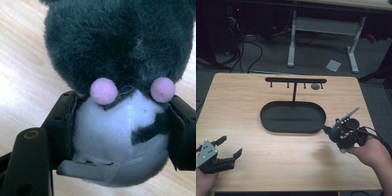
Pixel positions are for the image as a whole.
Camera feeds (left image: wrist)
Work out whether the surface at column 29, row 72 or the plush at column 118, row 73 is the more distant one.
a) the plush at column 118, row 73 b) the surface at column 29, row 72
b
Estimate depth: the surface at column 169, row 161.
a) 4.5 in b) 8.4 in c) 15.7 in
b
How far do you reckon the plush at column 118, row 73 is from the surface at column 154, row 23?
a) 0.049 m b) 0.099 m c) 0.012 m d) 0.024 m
d
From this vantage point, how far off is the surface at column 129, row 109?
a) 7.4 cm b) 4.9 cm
a
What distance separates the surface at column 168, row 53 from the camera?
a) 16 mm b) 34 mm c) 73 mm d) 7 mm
c
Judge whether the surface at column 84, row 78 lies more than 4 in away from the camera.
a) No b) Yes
a
